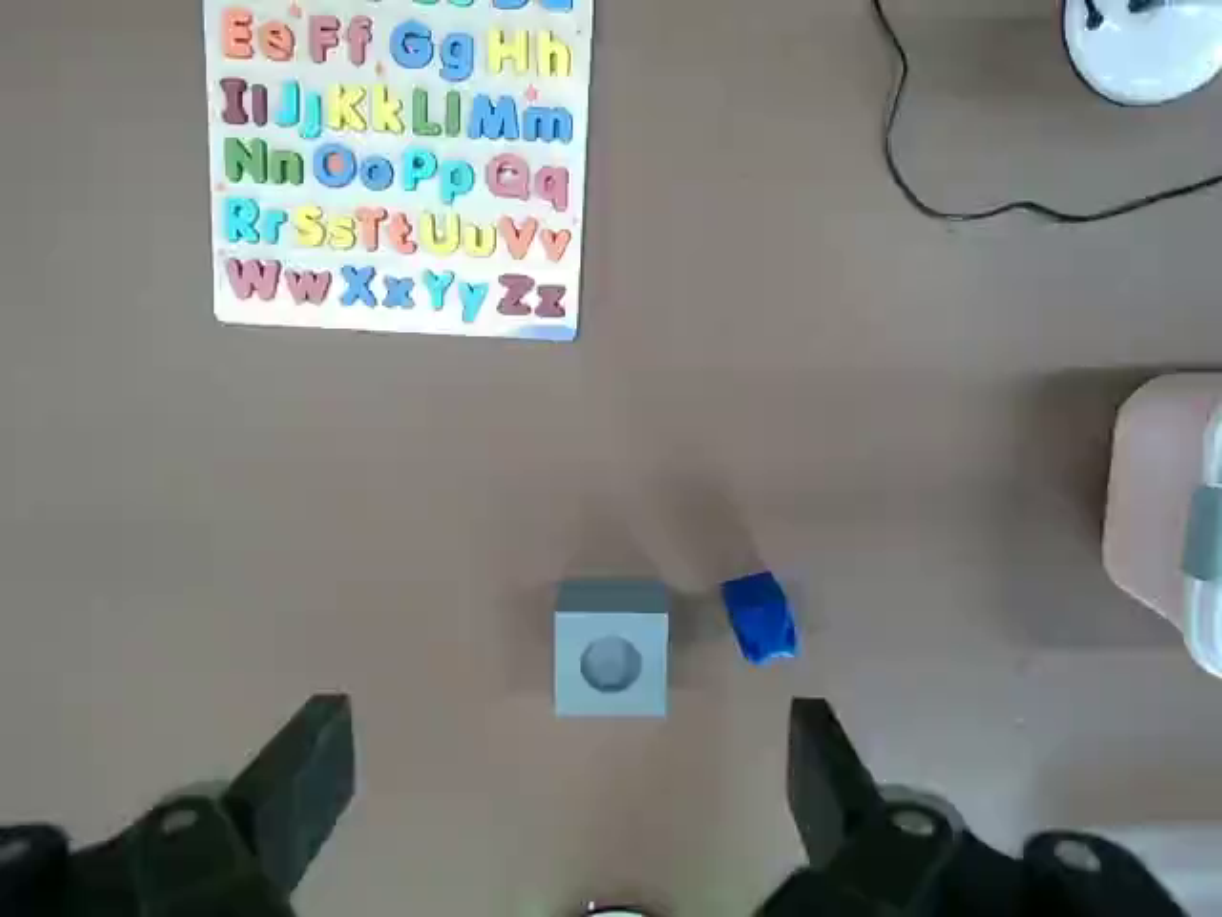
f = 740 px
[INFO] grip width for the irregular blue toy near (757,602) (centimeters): 5
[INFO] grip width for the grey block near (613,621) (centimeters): 9
